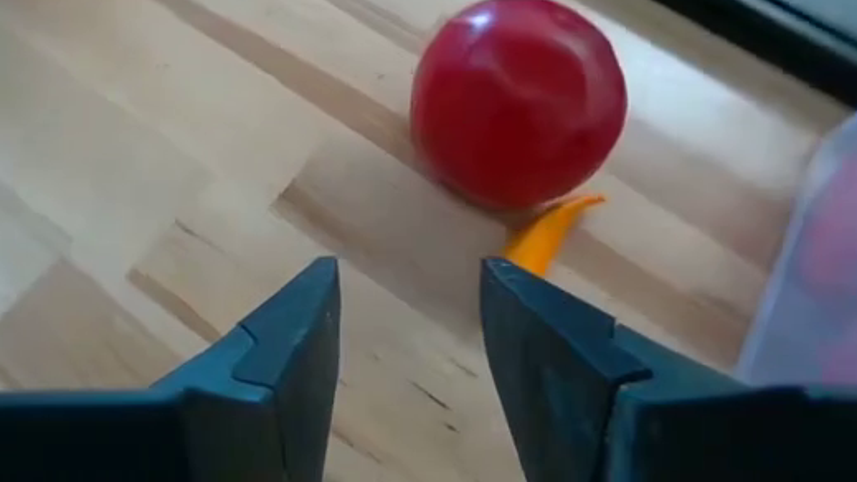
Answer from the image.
**Should a hand pushing the thin orange carrot toward the gripper rest on its left side, camera's view?**
No

**In image coordinates where y increases downward, which object has the bigger y value: the thin orange carrot or the red tomato near (517, 96)?**
The thin orange carrot

**Gripper shoves the thin orange carrot sideways, camera view: which way does it go, right or left?**
Right

